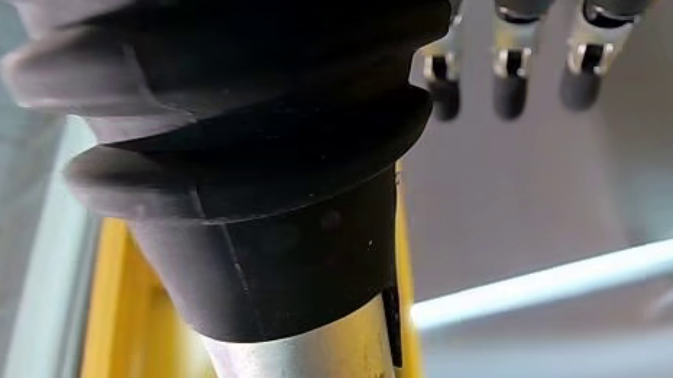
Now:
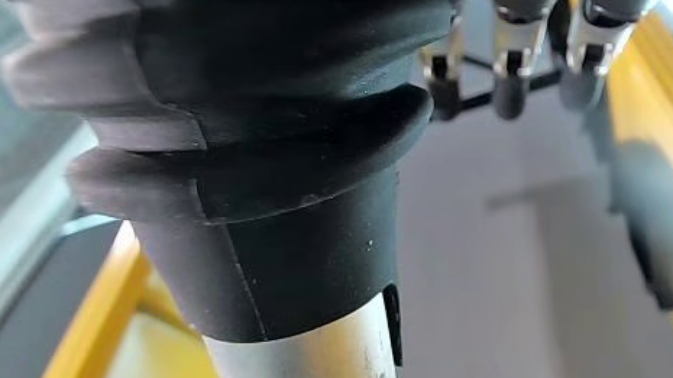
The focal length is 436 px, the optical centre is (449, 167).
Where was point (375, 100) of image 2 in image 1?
on the gripper
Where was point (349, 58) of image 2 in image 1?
on the gripper
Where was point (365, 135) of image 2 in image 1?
on the gripper
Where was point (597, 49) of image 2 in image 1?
on the gripper
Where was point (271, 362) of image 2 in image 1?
on the gripper
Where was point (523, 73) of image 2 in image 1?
on the gripper
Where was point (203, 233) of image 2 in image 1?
on the gripper
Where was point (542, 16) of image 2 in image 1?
on the gripper
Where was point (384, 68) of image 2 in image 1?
on the gripper
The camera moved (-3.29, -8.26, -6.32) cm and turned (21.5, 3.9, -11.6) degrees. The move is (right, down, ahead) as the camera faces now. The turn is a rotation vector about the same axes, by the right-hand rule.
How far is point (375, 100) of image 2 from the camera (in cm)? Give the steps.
Same point in image 1: it moves with the camera, so can't triangulate
Estimated depth ≈ 6.6 cm
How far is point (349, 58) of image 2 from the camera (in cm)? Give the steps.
Same point in image 1: it moves with the camera, so can't triangulate
Estimated depth ≈ 5.7 cm
